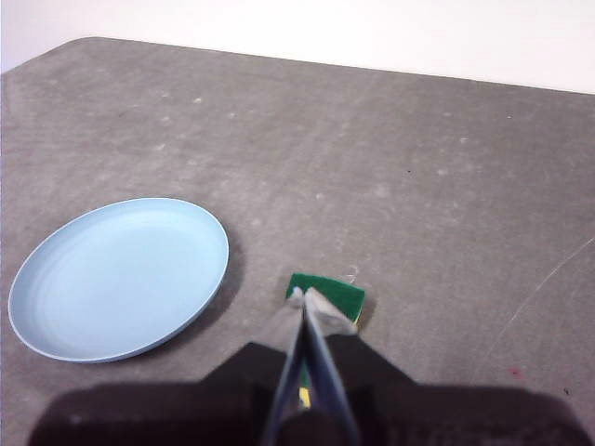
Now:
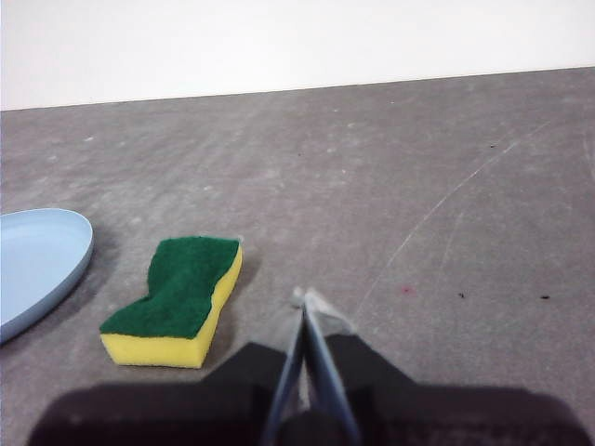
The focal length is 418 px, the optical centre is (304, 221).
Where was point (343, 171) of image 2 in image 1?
[455, 205]
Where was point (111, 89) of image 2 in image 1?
[214, 37]
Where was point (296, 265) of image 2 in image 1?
[409, 316]
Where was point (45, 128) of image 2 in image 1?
[151, 74]
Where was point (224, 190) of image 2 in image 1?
[336, 202]
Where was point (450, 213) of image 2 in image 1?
[563, 288]
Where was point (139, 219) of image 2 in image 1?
[259, 222]
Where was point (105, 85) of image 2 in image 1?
[209, 31]
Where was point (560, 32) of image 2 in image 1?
out of view
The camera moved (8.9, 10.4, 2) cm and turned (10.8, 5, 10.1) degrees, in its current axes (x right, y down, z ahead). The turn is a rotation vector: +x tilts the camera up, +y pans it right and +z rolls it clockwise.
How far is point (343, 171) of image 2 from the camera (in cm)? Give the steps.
In image 1: (455, 205)
Lens distortion: small
Corrected for the turn = (455, 205) rotated by (-10.8, -5, -10.1) degrees = (418, 261)
Parallax in y = 261 − 171 = 90 px
Pixels from centre = 261 − 221 = 40 px
Depth = (focal length × move down − pixels from centre × move ahead) / parallax = (418 × 10.4 − 40 × 2) / 90 = (4347.2 − 80) / 90 = 4267.2 / 90 = 47.4 cm
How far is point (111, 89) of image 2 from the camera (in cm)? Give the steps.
In image 1: (214, 37)
Lens distortion: small
Corrected for the turn = (214, 37) rotated by (-10.8, -5, -10.1) degrees = (158, 142)
Parallax in y = 142 − 89 = 53 px
Pixels from centre = 142 − 221 = -79 px
Depth = (focal length × move down − pixels from centre × move ahead) / parallax = (418 × 10.4 − (-79) × 2) / 53 = (4347.2 − (-158)) / 53 = 4505.2 / 53 = 85.0 cm
